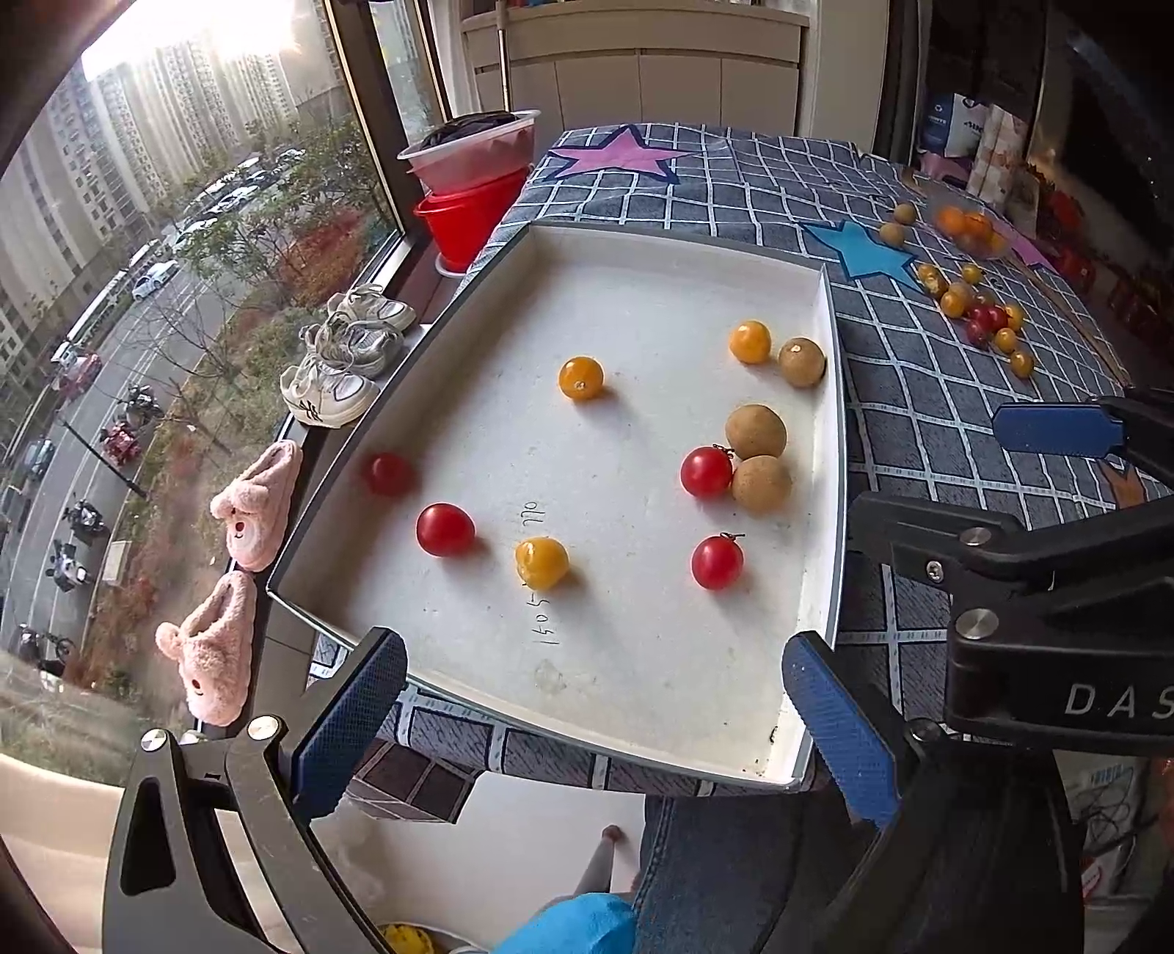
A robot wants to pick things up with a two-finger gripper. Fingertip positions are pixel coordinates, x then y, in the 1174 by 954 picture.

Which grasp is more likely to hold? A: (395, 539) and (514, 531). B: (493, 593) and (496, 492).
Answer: A

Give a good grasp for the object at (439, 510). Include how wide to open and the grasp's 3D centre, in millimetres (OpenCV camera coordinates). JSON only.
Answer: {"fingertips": [[411, 572], [492, 507]], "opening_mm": 45, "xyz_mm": [-60, 16, 187]}

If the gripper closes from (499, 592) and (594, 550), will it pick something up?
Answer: Yes

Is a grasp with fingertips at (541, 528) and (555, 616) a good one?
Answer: Yes

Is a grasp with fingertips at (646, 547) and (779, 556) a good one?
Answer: Yes

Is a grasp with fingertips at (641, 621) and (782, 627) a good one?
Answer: No

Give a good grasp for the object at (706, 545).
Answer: [[667, 548], [760, 593]]

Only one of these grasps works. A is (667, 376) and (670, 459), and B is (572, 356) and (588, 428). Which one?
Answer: B

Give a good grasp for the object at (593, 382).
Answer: [[540, 393], [623, 383]]

